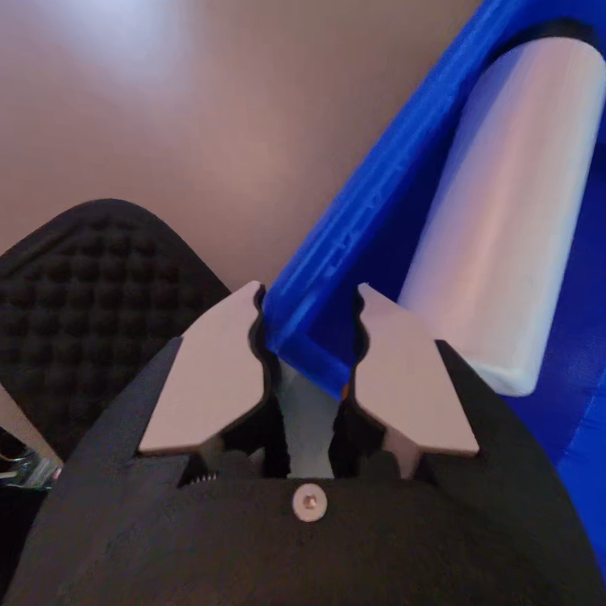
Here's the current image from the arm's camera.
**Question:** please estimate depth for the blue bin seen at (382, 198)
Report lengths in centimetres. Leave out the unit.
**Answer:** 13.6

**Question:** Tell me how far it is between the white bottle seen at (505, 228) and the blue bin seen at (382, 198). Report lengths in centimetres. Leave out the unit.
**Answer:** 5.6

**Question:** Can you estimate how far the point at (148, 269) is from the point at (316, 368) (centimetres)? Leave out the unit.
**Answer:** 11.9

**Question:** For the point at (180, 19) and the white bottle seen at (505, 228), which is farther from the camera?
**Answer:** point at (180, 19)

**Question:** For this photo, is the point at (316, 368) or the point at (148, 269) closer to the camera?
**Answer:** point at (316, 368)

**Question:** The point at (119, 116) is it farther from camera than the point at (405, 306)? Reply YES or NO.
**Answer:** YES.

